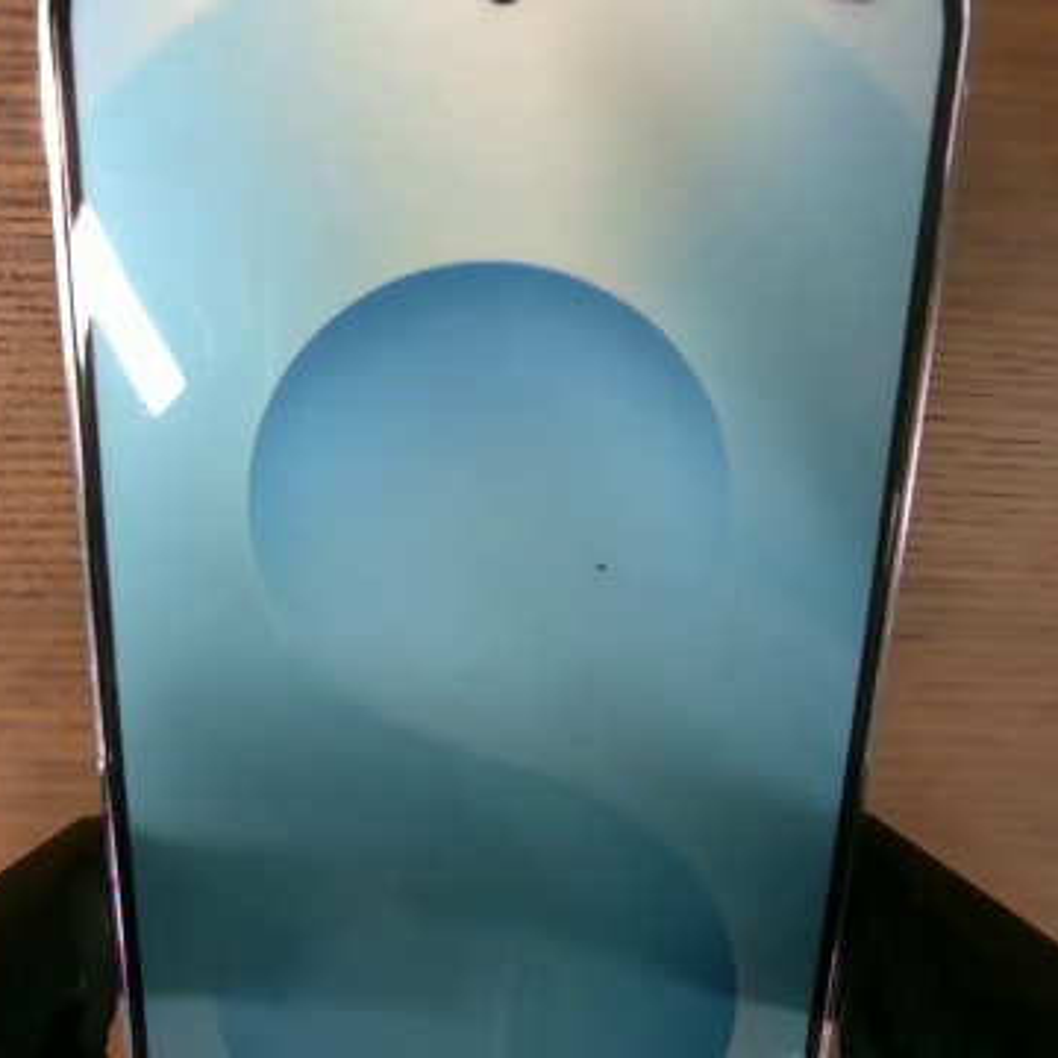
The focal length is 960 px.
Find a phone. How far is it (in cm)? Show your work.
Location: (498, 245)
Edge pixels: (83, 529), (900, 529)
Apparent size = 900 − 83 = 817 px
Physical size ≈ 7.3 cm
Distance = focal length × physical size / apparent size = 960 × 7.3 / 817 = 8.6 cm
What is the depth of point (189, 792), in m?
0.09
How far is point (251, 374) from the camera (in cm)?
8.1
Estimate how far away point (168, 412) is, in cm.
8.2
